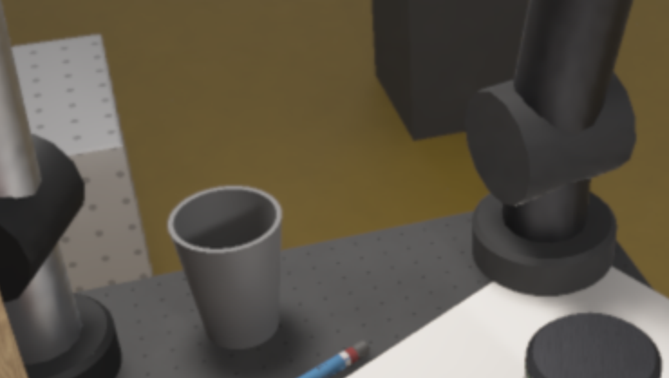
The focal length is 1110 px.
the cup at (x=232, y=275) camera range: 0.723m.
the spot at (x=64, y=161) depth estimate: 0.699m.
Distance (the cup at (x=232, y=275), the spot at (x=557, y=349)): 0.231m.
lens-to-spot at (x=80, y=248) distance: 1.863m.
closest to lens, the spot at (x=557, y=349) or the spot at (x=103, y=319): The spot at (x=557, y=349).
